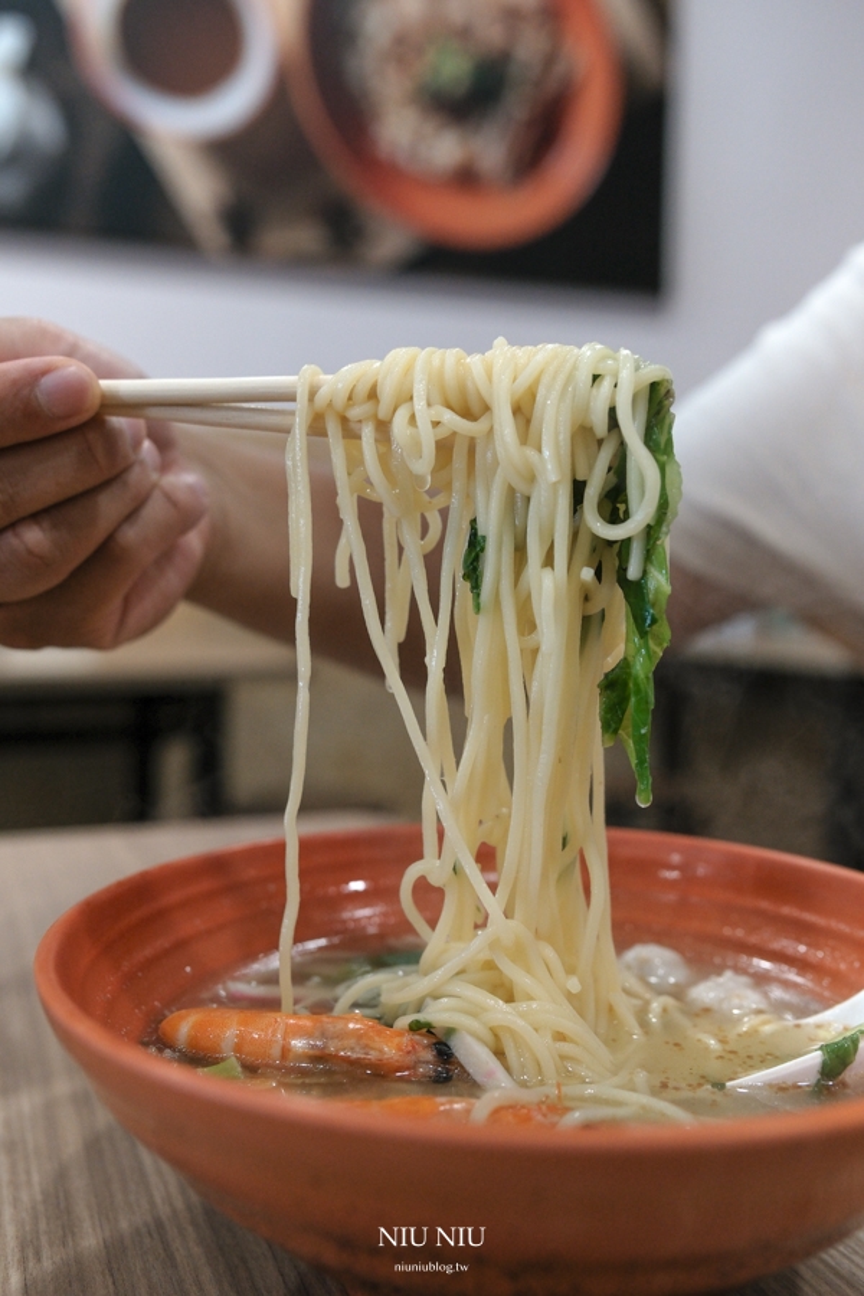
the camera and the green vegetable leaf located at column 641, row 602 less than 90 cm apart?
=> yes
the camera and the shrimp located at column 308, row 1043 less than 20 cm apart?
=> no
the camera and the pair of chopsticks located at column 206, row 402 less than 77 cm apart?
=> yes
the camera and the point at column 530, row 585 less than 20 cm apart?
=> no
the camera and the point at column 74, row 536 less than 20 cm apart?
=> no
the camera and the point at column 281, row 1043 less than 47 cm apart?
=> yes
